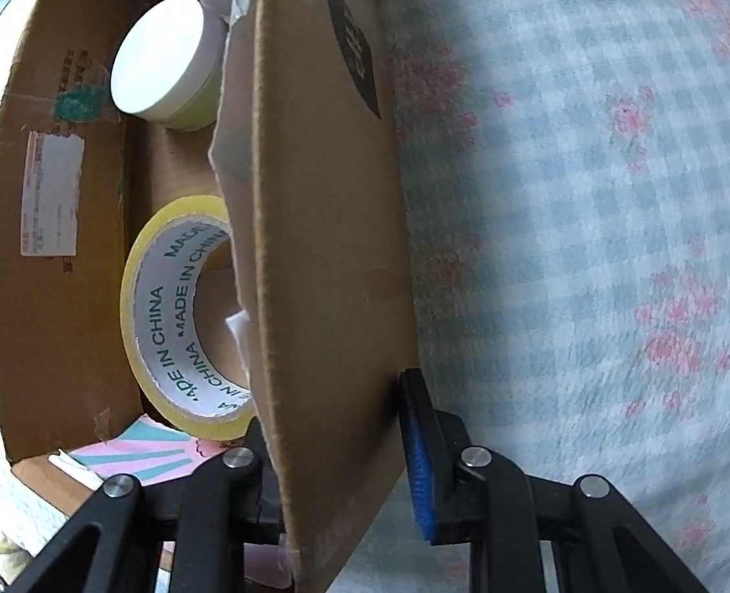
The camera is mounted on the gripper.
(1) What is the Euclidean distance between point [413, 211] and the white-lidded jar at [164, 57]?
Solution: 0.443 m
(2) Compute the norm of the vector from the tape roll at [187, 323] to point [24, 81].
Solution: 0.485 m
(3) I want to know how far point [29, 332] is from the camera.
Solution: 0.428 m
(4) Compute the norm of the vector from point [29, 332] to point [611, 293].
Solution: 0.753 m
